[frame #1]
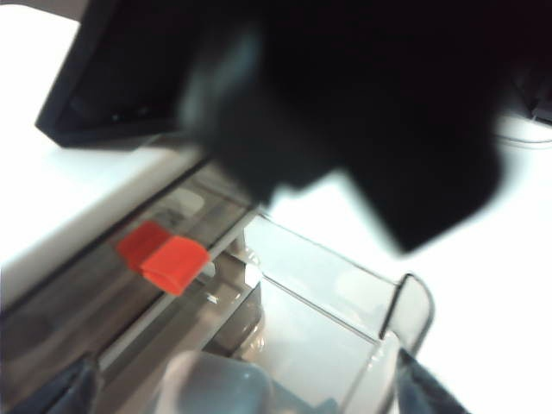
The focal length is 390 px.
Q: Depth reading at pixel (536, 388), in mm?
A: 219mm
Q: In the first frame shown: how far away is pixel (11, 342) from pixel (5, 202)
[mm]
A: 40mm
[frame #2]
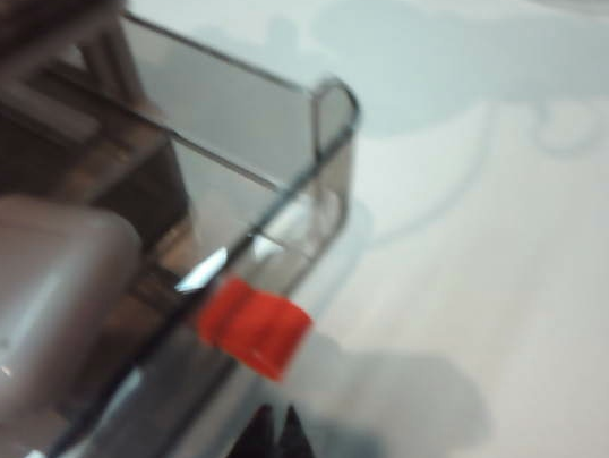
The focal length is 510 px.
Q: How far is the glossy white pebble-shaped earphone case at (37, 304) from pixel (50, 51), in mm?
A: 75mm
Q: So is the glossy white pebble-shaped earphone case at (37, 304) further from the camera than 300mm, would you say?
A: no
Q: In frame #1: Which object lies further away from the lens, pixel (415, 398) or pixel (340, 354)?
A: pixel (340, 354)
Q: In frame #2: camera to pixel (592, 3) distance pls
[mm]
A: 353mm
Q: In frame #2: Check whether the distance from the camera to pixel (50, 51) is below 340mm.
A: yes
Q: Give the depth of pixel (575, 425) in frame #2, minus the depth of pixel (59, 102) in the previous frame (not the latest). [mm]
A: 73mm
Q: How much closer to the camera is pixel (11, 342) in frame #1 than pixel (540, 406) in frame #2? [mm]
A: 72mm
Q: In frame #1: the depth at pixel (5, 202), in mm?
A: 95mm
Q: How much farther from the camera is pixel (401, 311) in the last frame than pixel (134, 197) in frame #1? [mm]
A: 95mm
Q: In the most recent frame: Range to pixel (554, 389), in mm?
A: 182mm
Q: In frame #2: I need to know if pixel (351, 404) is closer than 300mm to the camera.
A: yes
